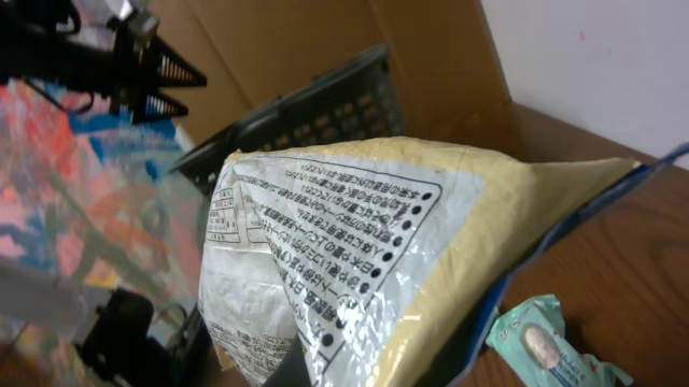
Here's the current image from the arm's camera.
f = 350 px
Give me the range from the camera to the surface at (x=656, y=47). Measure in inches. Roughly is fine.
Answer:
approximately 16 inches
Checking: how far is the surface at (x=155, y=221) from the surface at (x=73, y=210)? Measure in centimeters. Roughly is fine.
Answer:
approximately 25 centimeters
